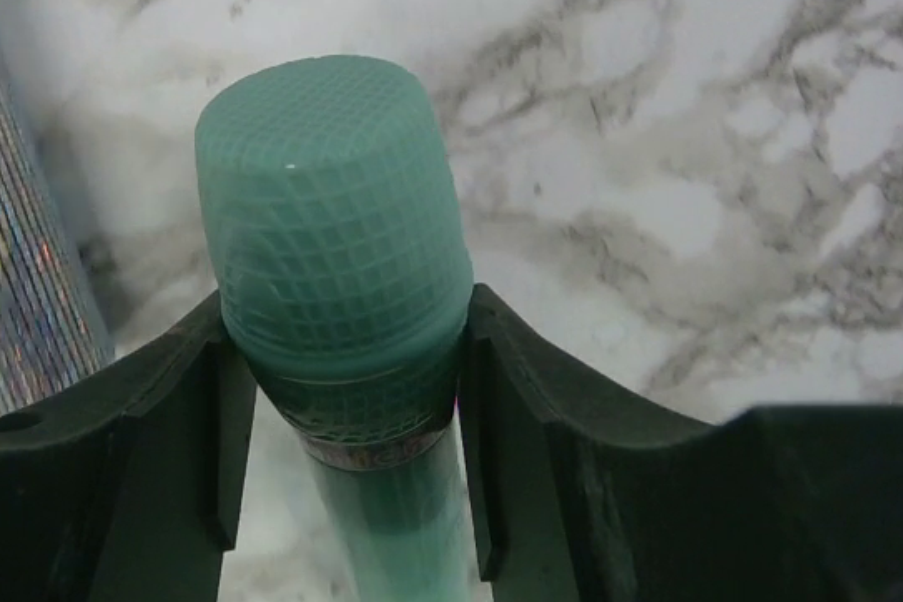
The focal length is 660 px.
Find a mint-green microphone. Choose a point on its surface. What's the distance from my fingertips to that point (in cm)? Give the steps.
Where the fingertips would meet: at (358, 298), depth ≈ 14.9 cm
Mint-green microphone: at (331, 207), depth ≈ 7.6 cm
Ahead = object depth - fingertip depth = 7.6 - 14.9 = -7.3 cm
Right of the fingertips ≈ 0.0 cm
Down from the fingertips ≈ -2.0 cm
Distance = √(ahead² + right² + down²) = √((-7.3)² + 0.0² + (-2.0)²) = 7.6 cm
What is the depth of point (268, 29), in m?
0.210
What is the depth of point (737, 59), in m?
0.255
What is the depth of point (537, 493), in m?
0.069
